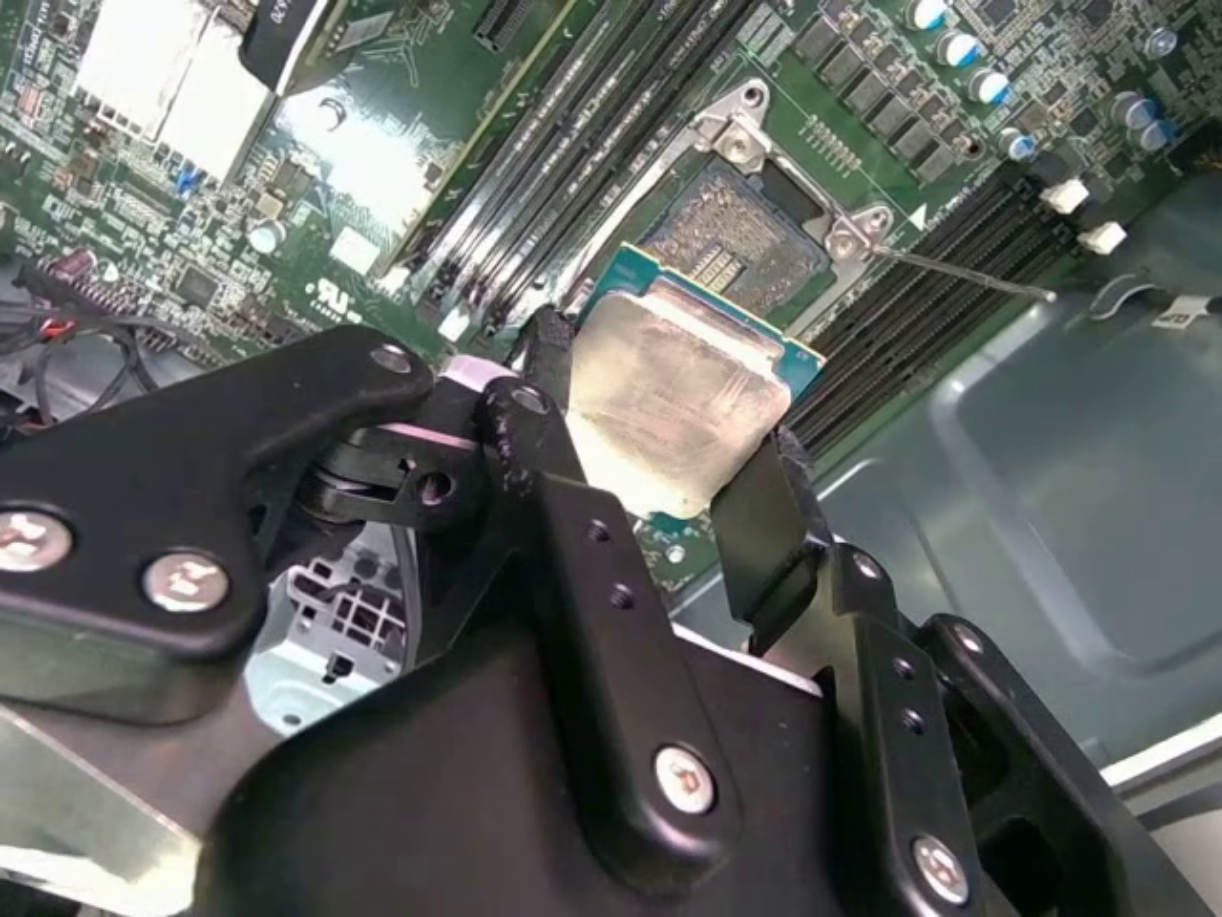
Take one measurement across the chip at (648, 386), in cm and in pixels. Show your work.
Physical size ≈ 4.2 cm
Edge pixels: (573, 341), (754, 450)
Size in the image = √((754 - 573)² + (450 - 341)²) = 211 px
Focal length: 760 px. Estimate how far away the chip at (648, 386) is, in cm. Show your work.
Distance = focal length · physical size / size in the image = 760 · 4.2 / 211 = 15.1 cm
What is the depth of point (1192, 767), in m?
0.151
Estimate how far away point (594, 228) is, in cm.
23.9
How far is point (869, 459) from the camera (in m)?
0.281
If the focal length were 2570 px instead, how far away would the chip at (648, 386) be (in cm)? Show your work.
Distance = focal length · physical size / size in the image = 2570 · 4.2 / 211 = 51.2 cm
